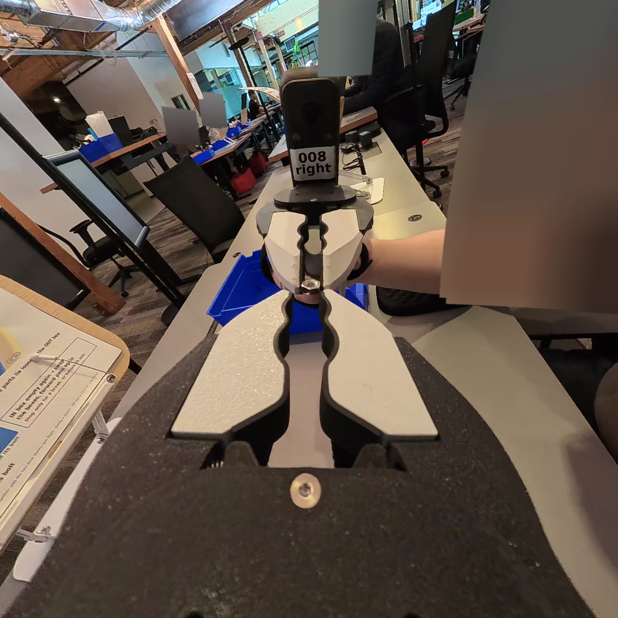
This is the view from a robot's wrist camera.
<question>Does the spot at pixel (38, 318) lie beyond 150 mm of the camera? (Y/N)</question>
<answer>Y</answer>
<question>Does the spot at pixel (22, 517) lie beyond 200 mm of the camera? (Y/N)</question>
<answer>Y</answer>
<question>Does the spot at pixel (174, 477) lie beyond 27 mm of the camera? (Y/N)</question>
<answer>Y</answer>
<question>Does the spot at pixel (572, 434) lie beyond 100 mm of the camera? (Y/N)</question>
<answer>Y</answer>
<question>Does the spot at pixel (615, 535) lie beyond 500 mm of the camera? (Y/N)</question>
<answer>N</answer>
